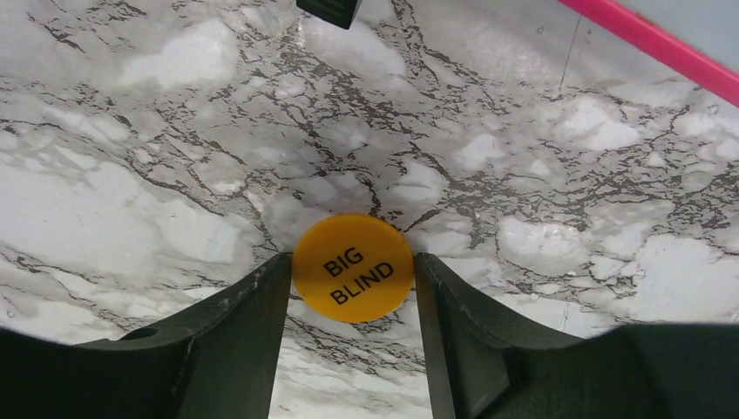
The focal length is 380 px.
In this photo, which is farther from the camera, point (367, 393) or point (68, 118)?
point (367, 393)

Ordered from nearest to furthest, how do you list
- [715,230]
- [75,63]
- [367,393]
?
[75,63], [715,230], [367,393]

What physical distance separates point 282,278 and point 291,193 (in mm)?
31

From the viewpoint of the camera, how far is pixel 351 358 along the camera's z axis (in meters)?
0.173

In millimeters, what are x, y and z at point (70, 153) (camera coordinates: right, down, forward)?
(-109, -22, 134)

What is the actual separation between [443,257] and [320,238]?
4.9 centimetres

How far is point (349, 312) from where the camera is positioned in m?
0.153

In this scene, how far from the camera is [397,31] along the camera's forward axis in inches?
4.63

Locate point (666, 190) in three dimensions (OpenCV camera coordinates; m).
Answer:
(0.109, -0.009, 0.139)

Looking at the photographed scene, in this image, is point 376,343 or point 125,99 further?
point 376,343

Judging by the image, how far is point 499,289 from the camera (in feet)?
0.515

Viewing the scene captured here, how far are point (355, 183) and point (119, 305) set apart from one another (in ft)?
0.384

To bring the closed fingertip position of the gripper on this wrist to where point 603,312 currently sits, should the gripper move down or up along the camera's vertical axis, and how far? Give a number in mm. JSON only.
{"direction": "down", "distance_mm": 24}

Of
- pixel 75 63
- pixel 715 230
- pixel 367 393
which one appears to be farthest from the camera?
pixel 367 393

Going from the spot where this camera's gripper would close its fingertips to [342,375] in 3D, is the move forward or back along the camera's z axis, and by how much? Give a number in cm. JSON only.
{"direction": "forward", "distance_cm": 2.9}

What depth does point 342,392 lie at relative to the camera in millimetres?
182

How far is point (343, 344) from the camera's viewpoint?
6.67 inches

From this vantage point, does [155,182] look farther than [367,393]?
No

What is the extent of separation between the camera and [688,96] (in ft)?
0.411

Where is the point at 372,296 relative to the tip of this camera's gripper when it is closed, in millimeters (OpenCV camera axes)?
(7, 14, 1)

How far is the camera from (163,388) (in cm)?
5.5

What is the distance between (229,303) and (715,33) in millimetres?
165

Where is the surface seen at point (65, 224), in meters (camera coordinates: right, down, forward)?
(-0.120, 0.004, 0.145)

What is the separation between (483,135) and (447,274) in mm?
50

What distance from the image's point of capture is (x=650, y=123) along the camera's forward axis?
0.129 meters

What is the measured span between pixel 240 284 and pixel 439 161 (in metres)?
0.078

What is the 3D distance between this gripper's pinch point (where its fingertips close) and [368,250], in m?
0.009
